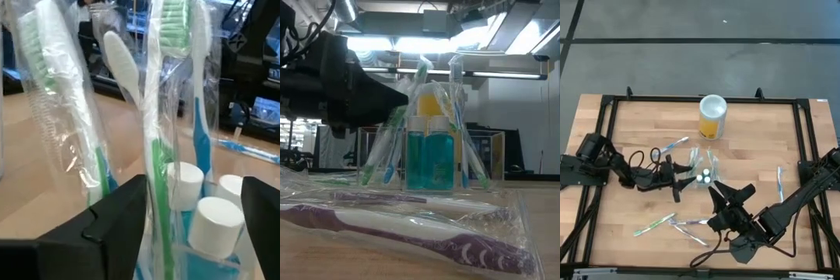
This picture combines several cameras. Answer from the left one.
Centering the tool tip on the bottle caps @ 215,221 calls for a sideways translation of 1.1 cm to the right.
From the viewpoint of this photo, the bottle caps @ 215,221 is 12.3 cm away.
